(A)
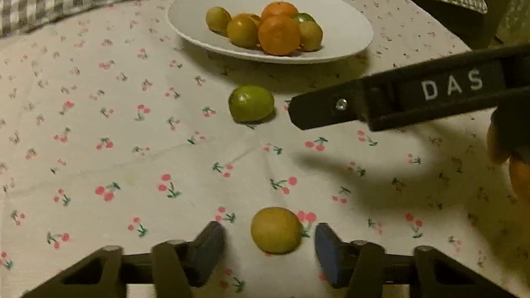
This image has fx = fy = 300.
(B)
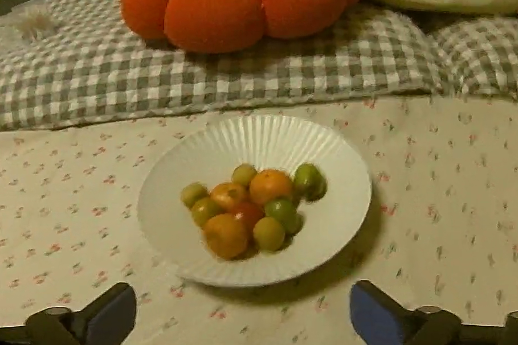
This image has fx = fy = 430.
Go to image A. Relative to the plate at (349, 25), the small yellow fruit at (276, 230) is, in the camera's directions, 8.5 centimeters left, 18.4 centimeters down and 14.9 centimeters back.
